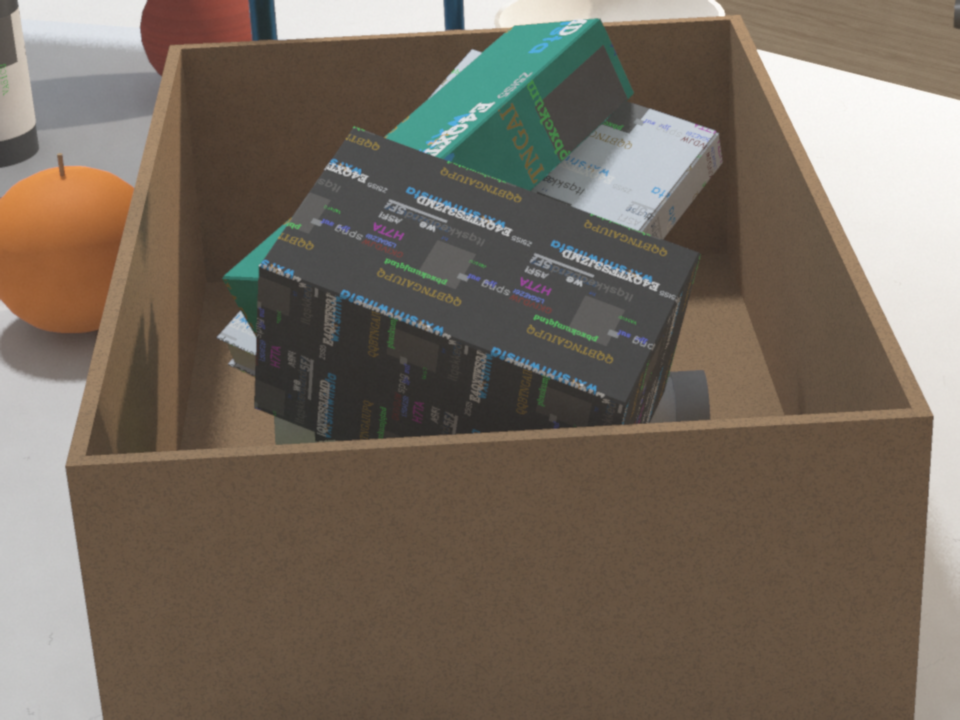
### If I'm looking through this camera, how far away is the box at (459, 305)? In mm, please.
Looks like 667 mm.

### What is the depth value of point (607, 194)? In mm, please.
Looks like 829 mm.

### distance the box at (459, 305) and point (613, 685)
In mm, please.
131 mm

